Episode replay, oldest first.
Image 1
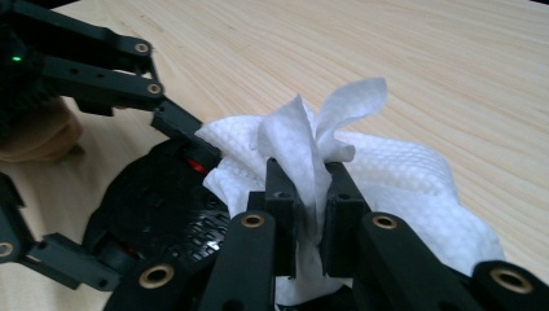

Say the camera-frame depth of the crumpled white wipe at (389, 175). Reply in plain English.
Approximately 98 millimetres.

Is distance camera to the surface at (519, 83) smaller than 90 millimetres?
No.

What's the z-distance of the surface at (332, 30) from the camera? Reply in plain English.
288 millimetres, roughly.

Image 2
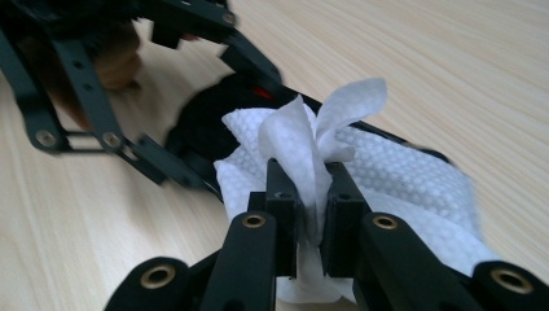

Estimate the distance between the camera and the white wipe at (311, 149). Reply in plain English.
Maybe 85 millimetres.

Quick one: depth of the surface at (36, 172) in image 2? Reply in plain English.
It's 167 millimetres away.

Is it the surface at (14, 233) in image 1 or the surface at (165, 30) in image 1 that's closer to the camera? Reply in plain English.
The surface at (14, 233) in image 1 is the nearer one.

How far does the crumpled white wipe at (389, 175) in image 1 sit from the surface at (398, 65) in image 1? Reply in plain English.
About 179 millimetres, straight-line.

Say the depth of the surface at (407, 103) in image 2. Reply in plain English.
The depth is 195 millimetres.

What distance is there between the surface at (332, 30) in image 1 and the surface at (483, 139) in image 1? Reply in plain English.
Approximately 176 millimetres.

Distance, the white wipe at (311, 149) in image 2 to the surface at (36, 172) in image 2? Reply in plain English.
Roughly 173 millimetres in a straight line.

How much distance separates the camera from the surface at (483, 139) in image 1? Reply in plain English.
About 182 millimetres.

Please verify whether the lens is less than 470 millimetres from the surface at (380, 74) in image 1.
Yes.

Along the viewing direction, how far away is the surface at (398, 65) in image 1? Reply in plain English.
241 millimetres, roughly.

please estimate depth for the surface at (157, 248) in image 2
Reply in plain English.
Its depth is about 139 millimetres.

